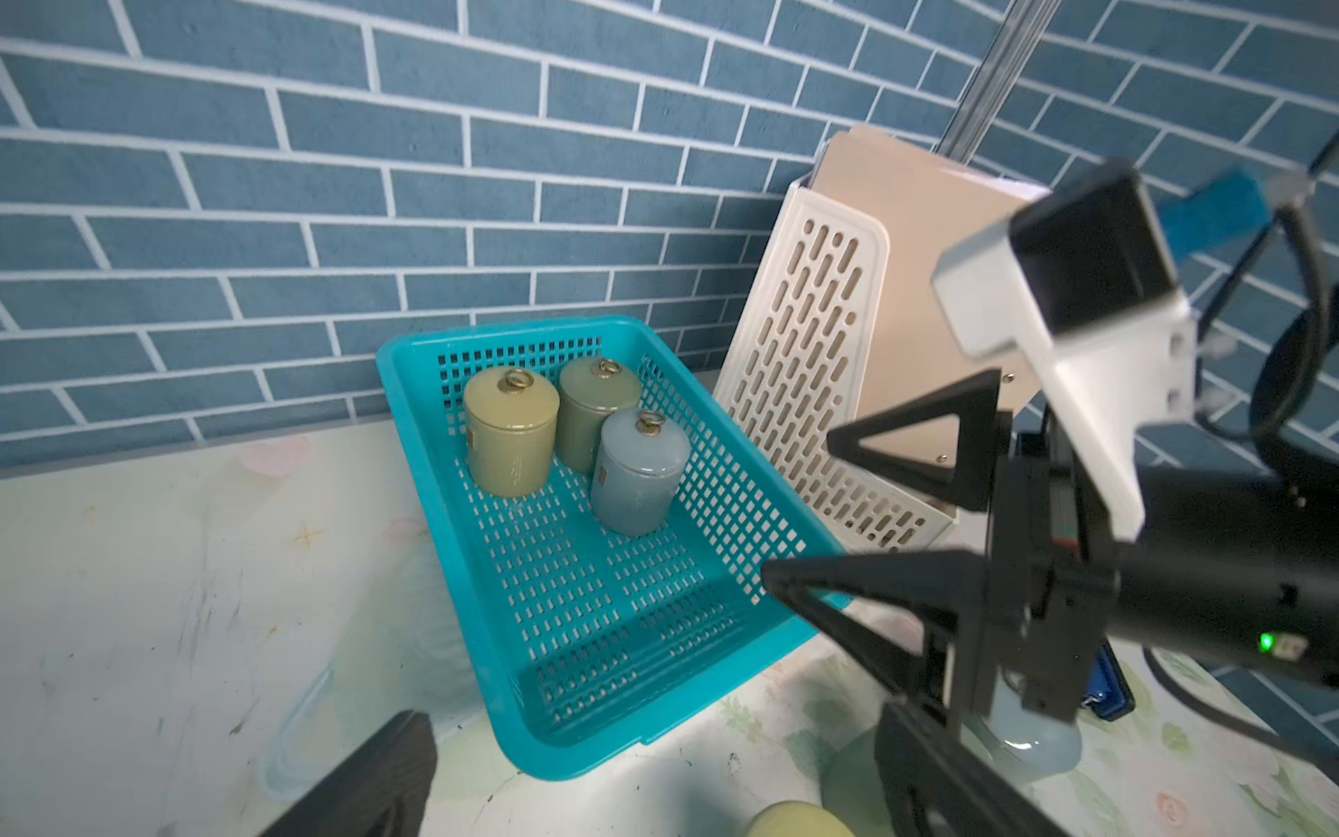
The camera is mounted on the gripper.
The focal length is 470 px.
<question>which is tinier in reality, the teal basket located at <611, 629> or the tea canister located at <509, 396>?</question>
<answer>tea canister</answer>
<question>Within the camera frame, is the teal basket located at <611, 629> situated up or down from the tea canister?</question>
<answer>down</answer>
